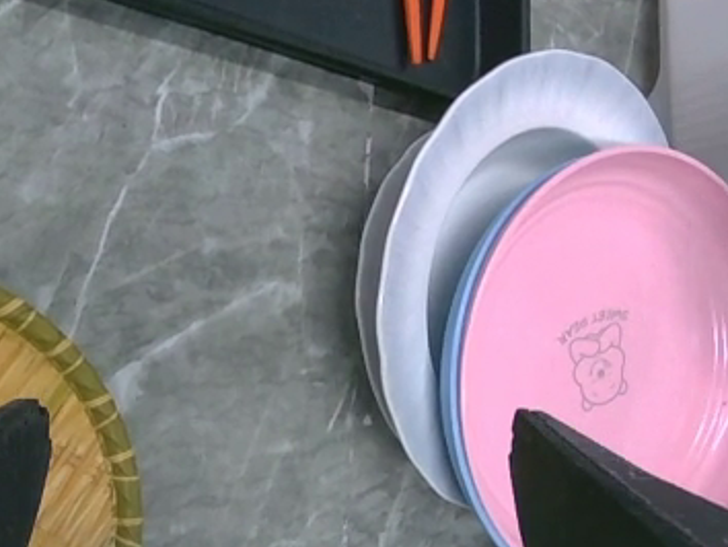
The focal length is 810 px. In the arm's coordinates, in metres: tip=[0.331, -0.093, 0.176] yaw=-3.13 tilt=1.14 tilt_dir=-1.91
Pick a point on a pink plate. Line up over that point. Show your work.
Pink plate: at (626, 317)
Where the gripper would land: (8, 427)
Error right in the picture ≈ 0.261 m
Error up in the picture ≈ 0.057 m
Picture right, in the arm's axes = (cos(yaw), sin(yaw)) = (cos(-3.13), sin(-3.13)) = (-1.000, -0.012)
Picture up, in the arm's axes = (-sin(yaw), cos(yaw)) = (0.012, -1.000)
Move = error right × picture right + error up × picture up = 0.261 × (-1.000, -0.012) + 0.057 × (0.012, -1.000) = (-0.260, -0.060) m
Target = tip + move = (0.331, -0.093) + (-0.260, -0.060) = (0.071, -0.153) m
Length of the move = √((-0.260)² + (-0.060)²) = 0.267 m
Lined up before moving (within 0.02 m)? 0.267 ≥ 0.02, so no
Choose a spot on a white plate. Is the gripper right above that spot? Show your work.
White plate: at (552, 105)
Where the gripper would land: (8, 427)
Error right in the picture ≈ 0.193 m
Error up in the picture ≈ 0.141 m
Picture right, in the arm's axes = (cos(yaw), sin(yaw)) = (cos(-3.13), sin(-3.13)) = (-1.000, -0.012)
Picture up, in the arm's axes = (-sin(yaw), cos(yaw)) = (0.012, -1.000)
Move = error right × picture right + error up × picture up = 0.193 × (-1.000, -0.012) + 0.141 × (0.012, -1.000) = (-0.191, -0.143) m
Target = tip + move = (0.331, -0.093) + (-0.191, -0.143) = (0.140, -0.236) m
Length of the move = √((-0.191)² + (-0.143)²) = 0.239 m
Lined up (within 0.02 m)? 0.239 ≥ 0.02, so no
